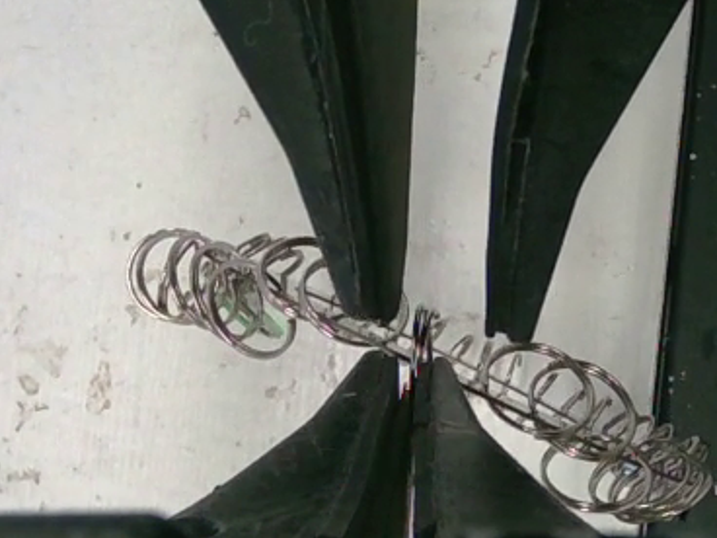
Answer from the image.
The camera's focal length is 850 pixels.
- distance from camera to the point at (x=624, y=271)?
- ~32.3 cm
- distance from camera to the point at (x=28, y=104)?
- ~38.1 cm
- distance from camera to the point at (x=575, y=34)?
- ~9.5 cm
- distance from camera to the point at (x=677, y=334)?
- ~31.7 cm
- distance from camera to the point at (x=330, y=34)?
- ~10.3 cm
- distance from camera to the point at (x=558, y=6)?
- ~9.2 cm
